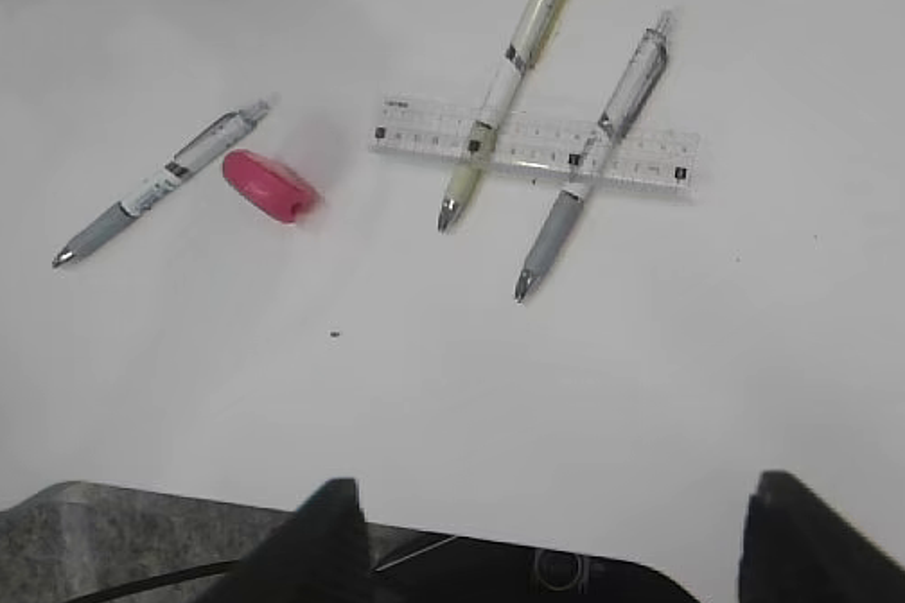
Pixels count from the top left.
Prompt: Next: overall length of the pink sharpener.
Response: Around 4.7cm.

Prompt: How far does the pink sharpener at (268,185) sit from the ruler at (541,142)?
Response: Around 13.2cm.

